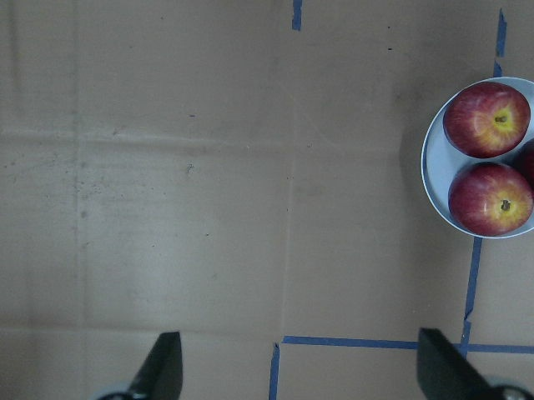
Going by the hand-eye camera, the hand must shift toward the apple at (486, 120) up.
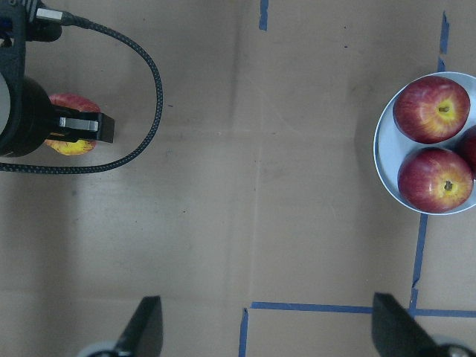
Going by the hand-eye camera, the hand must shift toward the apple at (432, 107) up.
